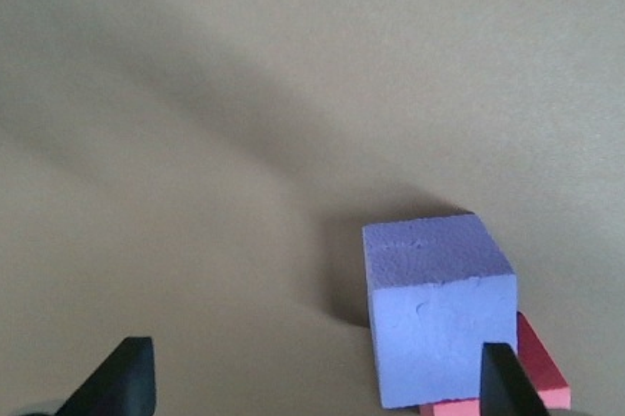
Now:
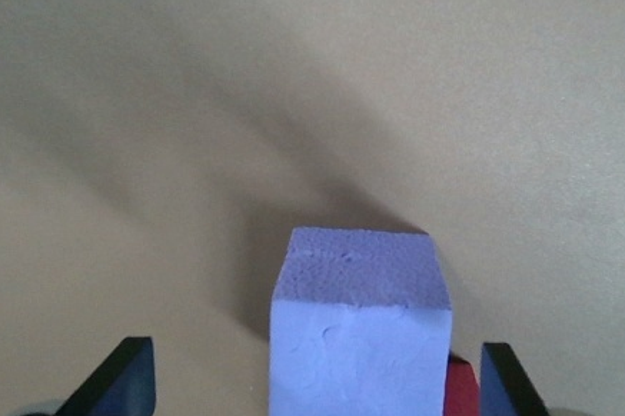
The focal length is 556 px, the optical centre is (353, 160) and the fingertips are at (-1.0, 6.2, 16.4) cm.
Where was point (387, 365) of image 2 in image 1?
[469, 325]
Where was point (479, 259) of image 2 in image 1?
[519, 226]
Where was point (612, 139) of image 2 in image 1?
[615, 111]
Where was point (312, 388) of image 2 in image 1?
[412, 353]
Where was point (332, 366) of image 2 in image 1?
[426, 334]
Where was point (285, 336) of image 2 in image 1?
[386, 316]
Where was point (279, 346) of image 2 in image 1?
[383, 325]
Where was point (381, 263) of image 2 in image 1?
[446, 245]
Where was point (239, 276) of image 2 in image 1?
[320, 274]
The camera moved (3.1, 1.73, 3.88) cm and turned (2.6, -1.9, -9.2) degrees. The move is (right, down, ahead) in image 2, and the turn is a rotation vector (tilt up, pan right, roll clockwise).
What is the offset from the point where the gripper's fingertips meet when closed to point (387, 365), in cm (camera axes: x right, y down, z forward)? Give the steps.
In image 1: (469, 325)
Lens distortion: small
With the camera's turn undone = (469, 325) rotated by (-2.6, 1.9, 9.2) degrees = (460, 372)
Disparity in x = 460 - 387 = 73 px
Pixels from centre = 460 - 353 = 107 px
Depth = (focal length × move right - pixels from centre × move ahead) / disparity = (556 × 3.1 - 107 × 3.88) / 73 = (1723.6 - 415.16) / 73 = 1308.44 / 73 = 17.9 cm
Right of the camera = (x - centre x) × depth / focal length = (387 - 353) × 17.9 / 556 = 1.1 cm
Down from the camera = (y - centre y) × depth / focal length = (365 - 160) × 17.9 / 556 = 6.6 cm
Offset = (right, down, depth) - fingertips = (1.1, 6.6, 17.9) - (-1.0, 6.2, 16.4) = (2.1, 0.4, 1.5) cm
Is that point where the fingertips would close? maybe
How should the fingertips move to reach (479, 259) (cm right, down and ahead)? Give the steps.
In image 1: (519, 226)
Lens distortion: small
With the camera's turn undone = (519, 226) rotated by (-2.6, 1.9, 9.2) degrees = (526, 280)
Disparity in x = 526 - 479 = 47 px
Pixels from centre = 526 - 353 = 173 px
Depth = (focal length × move right - pixels from centre × move ahead) / disparity = (556 × 3.1 - 173 × 3.88) / 47 = (1723.6 - 671.24) / 47 = 1052.36 / 47 = 22.4 cm
Right of the camera = (x - centre x) × depth / focal length = (479 - 353) × 22.4 / 556 = 5.1 cm
Down from the camera = (y - centre y) × depth / focal length = (259 - 160) × 22.4 / 556 = 4.0 cm
Offset = (right, down, depth) - fingertips = (5.1, 4.0, 22.4) - (-1.0, 6.2, 16.4) = (6.1, -2.2, 6.0) cm
Is that point where the fingertips would close? no
